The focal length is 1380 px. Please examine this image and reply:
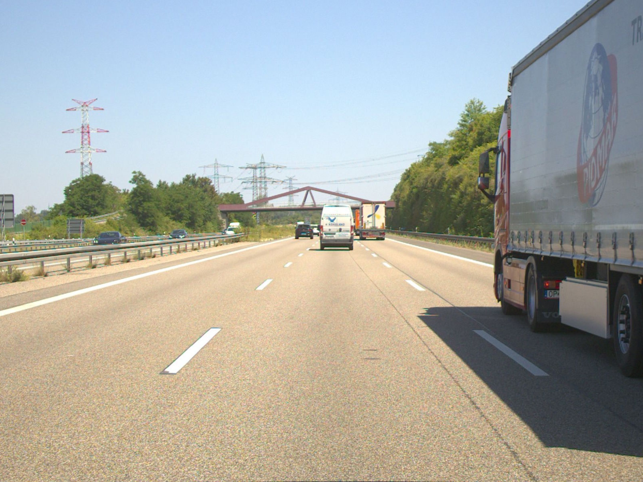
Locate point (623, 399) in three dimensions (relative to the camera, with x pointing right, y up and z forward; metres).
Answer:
(2.71, -1.41, 12.31)

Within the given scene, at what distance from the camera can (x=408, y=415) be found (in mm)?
11144

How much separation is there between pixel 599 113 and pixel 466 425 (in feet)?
19.3

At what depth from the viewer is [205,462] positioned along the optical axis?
8.88m

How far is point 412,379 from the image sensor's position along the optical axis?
13823 mm

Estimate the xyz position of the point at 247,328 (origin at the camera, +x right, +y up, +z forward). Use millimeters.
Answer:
(-1072, -1260, 19987)

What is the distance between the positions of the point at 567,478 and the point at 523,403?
11.5 feet

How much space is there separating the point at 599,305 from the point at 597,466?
6949mm

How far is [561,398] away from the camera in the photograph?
12309 mm

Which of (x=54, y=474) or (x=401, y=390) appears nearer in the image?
(x=54, y=474)

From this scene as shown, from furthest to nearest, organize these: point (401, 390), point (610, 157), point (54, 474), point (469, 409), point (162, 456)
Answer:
point (610, 157), point (401, 390), point (469, 409), point (162, 456), point (54, 474)

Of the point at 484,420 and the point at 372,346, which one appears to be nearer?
the point at 484,420

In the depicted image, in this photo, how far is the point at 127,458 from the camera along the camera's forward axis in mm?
9015

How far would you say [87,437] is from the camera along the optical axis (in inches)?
398

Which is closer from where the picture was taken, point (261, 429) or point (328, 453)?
point (328, 453)

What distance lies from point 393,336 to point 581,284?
9.24 ft

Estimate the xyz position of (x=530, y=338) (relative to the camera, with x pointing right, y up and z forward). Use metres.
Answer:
(2.82, -1.31, 18.54)

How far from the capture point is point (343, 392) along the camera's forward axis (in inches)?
497

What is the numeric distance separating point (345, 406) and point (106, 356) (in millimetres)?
4793

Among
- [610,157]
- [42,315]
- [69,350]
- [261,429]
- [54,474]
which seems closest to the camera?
[54,474]

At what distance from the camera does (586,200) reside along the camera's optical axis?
635 inches

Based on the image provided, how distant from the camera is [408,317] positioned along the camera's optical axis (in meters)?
22.9

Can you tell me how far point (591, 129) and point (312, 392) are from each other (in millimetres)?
5410
